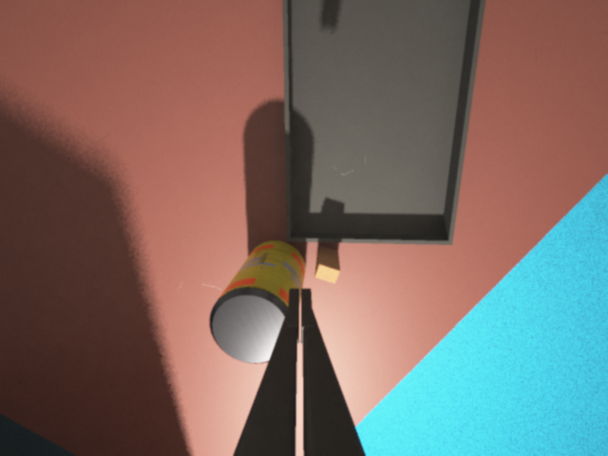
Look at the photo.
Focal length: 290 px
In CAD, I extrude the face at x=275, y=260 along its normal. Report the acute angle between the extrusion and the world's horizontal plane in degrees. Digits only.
0
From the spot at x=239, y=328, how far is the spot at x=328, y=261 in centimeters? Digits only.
11
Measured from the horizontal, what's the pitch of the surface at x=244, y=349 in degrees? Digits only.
0
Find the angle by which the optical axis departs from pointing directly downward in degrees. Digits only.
16
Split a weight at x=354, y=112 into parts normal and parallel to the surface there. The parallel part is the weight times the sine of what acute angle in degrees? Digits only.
0
